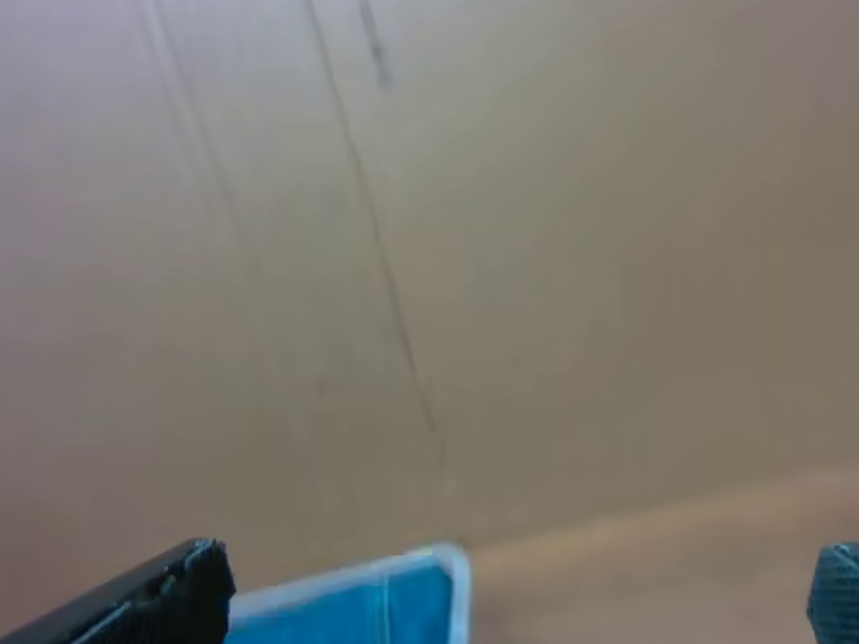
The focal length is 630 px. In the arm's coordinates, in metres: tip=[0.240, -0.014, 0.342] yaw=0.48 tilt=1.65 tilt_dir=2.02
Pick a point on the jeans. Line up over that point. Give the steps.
Jeans: pixel (354, 637)
Spot straight below the gripper: below the image
Offset right in the image ≈ -0.181 m
Offset up in the image ≈ 0.261 m
Image right, in the arm's axes = (cos(yaw), sin(yaw)) = (cos(0.48), sin(0.48)) = (0.887, 0.462)
Image up, in the arm's axes = (-sin(yaw), cos(yaw)) = (-0.462, 0.887)
Move = offset right * image right + offset up * image up = -0.181 * (0.887, 0.462) + 0.261 * (-0.462, 0.887) = (-0.281, 0.148) m
Target = tip + move = (0.240, -0.014) + (-0.281, 0.148) = (-0.041, 0.134) m
Length of the move = sqrt((-0.281)^2 + 0.148^2) = 0.318 m
Lined up already (within 0.02 m)? 0.318 >= 0.02, so no
